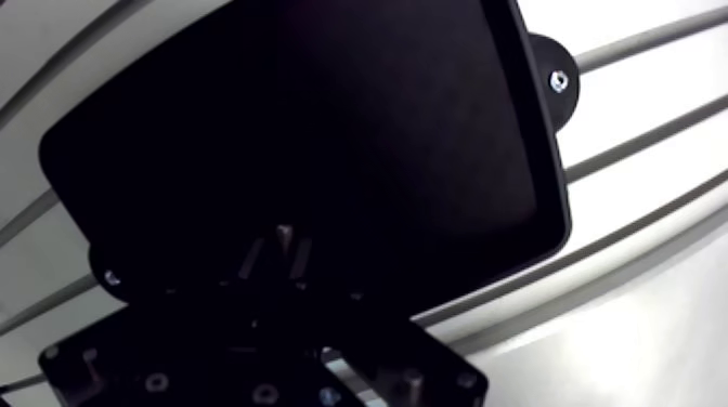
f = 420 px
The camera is 0.160 m above the table.
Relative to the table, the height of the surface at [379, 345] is 0.081 m.
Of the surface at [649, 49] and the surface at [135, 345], the surface at [649, 49] is lower.
